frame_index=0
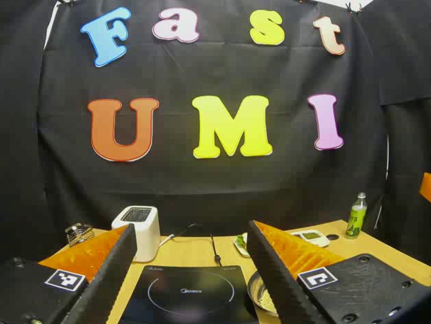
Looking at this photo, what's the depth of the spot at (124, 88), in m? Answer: 0.839 meters
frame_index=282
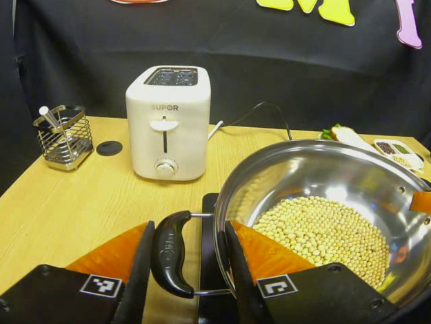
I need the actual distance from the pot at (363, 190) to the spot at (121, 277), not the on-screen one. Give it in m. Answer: 0.281 meters
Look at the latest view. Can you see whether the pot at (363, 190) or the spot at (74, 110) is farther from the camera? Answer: the spot at (74, 110)
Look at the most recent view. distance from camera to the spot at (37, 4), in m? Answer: 0.295 meters
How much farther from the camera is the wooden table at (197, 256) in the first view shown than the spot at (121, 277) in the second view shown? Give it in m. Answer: 0.589 meters
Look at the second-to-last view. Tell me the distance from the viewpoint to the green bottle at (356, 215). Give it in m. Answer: 0.629 meters
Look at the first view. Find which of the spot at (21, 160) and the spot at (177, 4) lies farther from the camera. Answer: the spot at (177, 4)
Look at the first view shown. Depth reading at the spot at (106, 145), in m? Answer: 0.823 meters
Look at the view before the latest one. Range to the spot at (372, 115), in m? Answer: 0.888 meters
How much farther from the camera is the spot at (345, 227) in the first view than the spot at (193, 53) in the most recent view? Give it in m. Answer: 0.291 meters
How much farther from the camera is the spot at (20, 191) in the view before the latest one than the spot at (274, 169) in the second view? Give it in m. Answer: 0.387 meters
